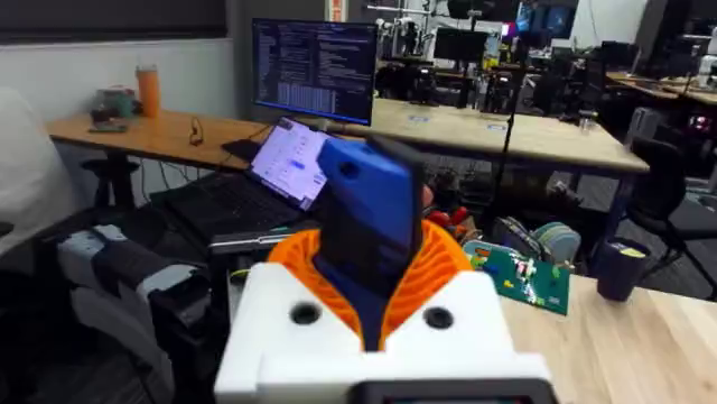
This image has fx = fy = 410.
As seen in the photo, which lies farther from the camera: the point at [239, 138] or the point at [391, 46]? The point at [391, 46]
How far is the point at [285, 189] from where the picture was taken? Round it. 1.1 meters
Do you think the point at [529, 137] or the point at [0, 106] is closer to the camera? The point at [0, 106]
Find the depth of the point at [62, 201]. Round it. 1.7 meters
Measure the straight-line distance from the point at [62, 201] to the point at [86, 116]. Round it. 0.6 meters
Give me the depth of the point at [86, 116]. Round it. 2.0 meters
